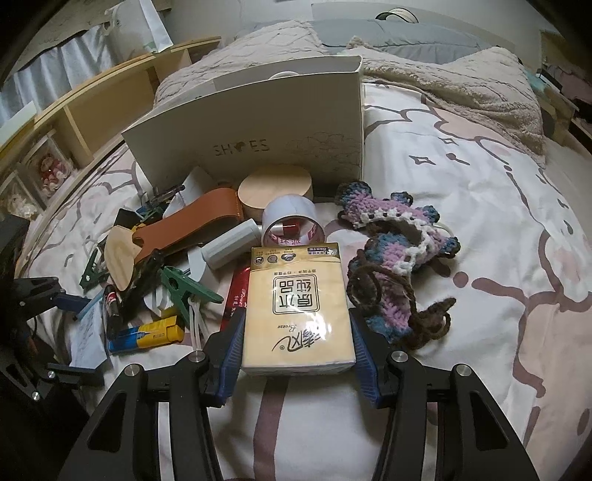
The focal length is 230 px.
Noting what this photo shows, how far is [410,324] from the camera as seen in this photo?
99 mm

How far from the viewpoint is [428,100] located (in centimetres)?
34.9

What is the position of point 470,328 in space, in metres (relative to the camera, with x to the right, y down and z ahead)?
(0.106, 0.045, 0.106)

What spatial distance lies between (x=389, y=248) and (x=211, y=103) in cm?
19.7

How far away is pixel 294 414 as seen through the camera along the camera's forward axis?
0.316 feet

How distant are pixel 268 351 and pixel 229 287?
2.98 inches

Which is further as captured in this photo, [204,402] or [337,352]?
[337,352]

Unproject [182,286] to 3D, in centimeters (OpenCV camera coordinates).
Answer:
(-7.5, 2.1, 13.5)

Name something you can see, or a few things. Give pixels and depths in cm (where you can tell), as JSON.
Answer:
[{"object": "yellow tissue pack", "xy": [298, 311], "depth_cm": 10.7}, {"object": "beige shoe box", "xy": [259, 122], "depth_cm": 18.1}, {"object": "wooden shelf", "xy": [92, 107]}, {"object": "tape roll", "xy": [292, 222]}]

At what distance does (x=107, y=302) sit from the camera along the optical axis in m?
0.14

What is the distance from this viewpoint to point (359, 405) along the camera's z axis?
9.3cm

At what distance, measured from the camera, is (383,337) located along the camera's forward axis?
90mm

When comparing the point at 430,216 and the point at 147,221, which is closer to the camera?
the point at 430,216

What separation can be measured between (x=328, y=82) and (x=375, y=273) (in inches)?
5.75

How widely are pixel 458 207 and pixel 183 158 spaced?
0.988ft

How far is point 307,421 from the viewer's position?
0.09m

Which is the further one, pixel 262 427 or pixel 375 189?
pixel 375 189

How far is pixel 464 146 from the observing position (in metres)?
0.24
